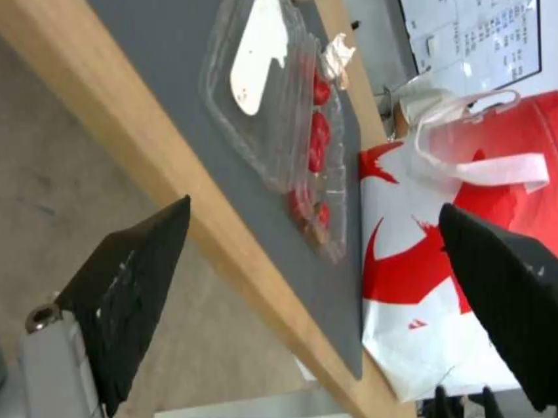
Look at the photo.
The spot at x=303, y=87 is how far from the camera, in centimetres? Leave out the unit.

38.1

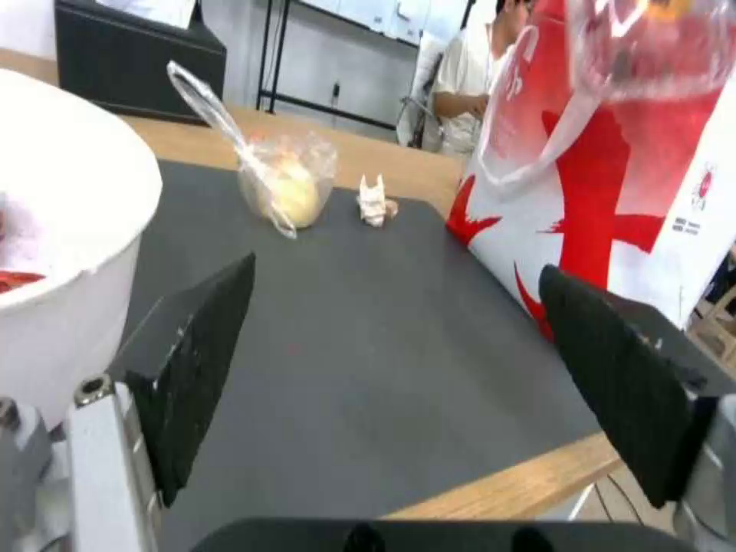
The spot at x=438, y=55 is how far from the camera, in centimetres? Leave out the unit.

218.7

